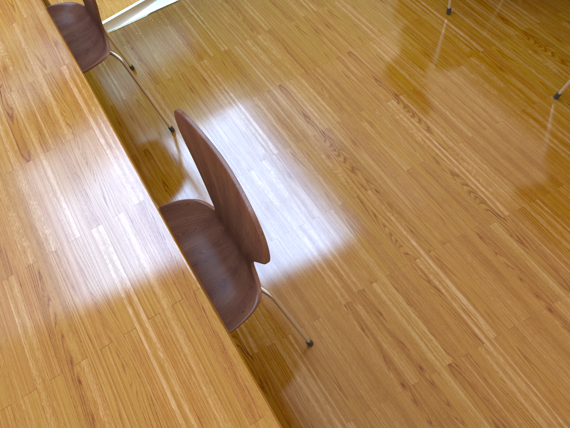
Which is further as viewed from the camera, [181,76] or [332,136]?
[181,76]

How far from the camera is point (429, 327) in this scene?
1.42 meters

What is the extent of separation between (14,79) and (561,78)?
1.77 meters

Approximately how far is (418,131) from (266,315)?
2.75 ft

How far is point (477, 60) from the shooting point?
6.11 feet

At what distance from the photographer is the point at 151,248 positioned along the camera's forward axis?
96 centimetres

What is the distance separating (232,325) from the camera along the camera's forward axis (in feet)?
3.55

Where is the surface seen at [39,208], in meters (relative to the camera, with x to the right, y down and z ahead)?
(-0.52, -0.01, 1.05)

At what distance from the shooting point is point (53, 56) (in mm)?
1273

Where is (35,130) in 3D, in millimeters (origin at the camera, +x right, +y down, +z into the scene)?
(-585, -195, 1156)

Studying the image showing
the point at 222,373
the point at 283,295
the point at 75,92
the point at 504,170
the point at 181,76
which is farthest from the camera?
the point at 181,76

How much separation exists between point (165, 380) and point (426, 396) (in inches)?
31.3

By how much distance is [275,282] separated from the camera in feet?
5.06

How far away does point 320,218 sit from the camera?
1.63 metres

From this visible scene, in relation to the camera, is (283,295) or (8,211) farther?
(283,295)

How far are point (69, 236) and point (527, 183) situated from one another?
136 cm

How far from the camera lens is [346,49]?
198 centimetres

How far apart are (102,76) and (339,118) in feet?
3.39

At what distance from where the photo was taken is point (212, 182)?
3.54 ft

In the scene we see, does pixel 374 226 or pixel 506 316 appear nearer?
pixel 506 316

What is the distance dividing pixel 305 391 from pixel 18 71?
3.73 ft

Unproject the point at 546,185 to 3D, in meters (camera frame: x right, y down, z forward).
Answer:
(0.84, -0.09, 1.58)

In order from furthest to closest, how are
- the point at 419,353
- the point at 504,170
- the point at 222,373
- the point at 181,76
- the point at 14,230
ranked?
the point at 181,76 → the point at 504,170 → the point at 419,353 → the point at 14,230 → the point at 222,373
